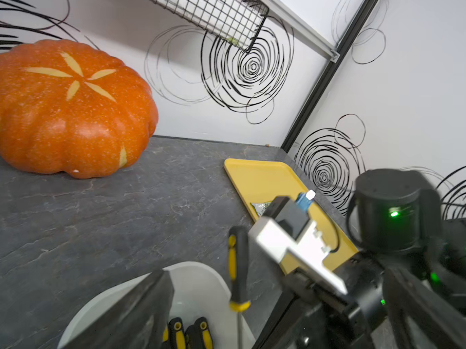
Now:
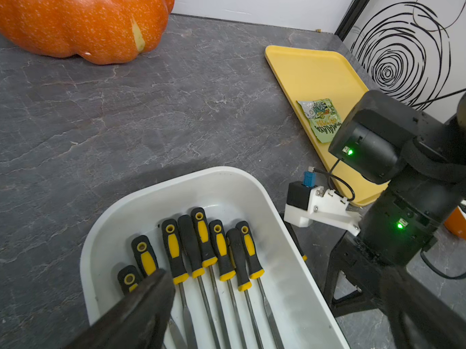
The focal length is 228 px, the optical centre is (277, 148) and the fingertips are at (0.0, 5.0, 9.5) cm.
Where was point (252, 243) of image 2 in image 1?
[210, 338]
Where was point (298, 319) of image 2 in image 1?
out of view
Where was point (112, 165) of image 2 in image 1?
[79, 270]
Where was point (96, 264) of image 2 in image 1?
out of view
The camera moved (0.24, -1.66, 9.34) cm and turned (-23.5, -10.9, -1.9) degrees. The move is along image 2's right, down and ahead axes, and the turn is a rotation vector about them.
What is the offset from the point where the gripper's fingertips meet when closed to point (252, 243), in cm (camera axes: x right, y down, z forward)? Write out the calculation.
Match in image 1: (210, 338)
Lens distortion: small, but non-square pixels can throw off triangulation
Estimated depth ≈ 26.6 cm
Right of the camera ≈ -2.9 cm
Down from the camera ≈ 10.4 cm
From the fingertips = (right, down, depth) - fingertips = (-2.9, 10.4, 26.6) - (0.0, 5.0, 9.5) = (-2.9, 5.4, 17.1) cm
Is that point where the fingertips would close? no
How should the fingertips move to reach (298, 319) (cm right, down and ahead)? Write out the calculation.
Match in image 1: out of view, so can't triangulate
Estimated depth ≈ 24.2 cm
Right of the camera ≈ 2.3 cm
Down from the camera ≈ 17.0 cm
From the fingertips = (right, down, depth) - fingertips = (2.3, 17.0, 24.2) - (0.0, 5.0, 9.5) = (2.3, 12.0, 14.7) cm
Is that point where the fingertips would close? no
